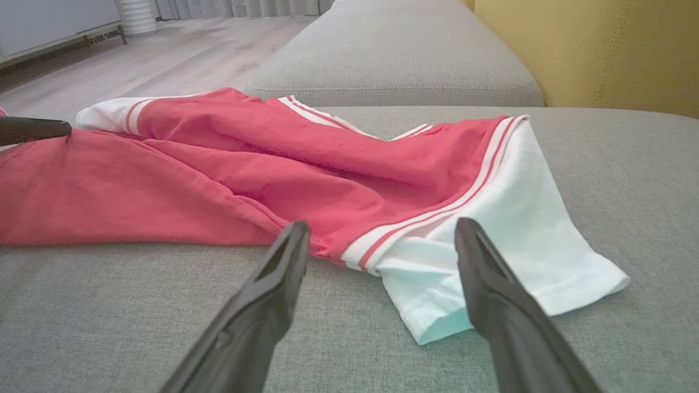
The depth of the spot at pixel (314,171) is 23.7 cm.
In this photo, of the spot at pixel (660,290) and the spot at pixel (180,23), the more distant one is the spot at pixel (180,23).
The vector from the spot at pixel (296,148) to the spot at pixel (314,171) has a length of 2.9 cm.
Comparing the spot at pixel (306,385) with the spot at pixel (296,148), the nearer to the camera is the spot at pixel (306,385).
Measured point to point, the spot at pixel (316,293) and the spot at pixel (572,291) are 13.4 cm apart.
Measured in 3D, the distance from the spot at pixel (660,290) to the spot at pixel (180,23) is 417.1 cm.
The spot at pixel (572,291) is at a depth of 17.7 cm.
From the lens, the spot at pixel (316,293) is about 19.4 cm away.
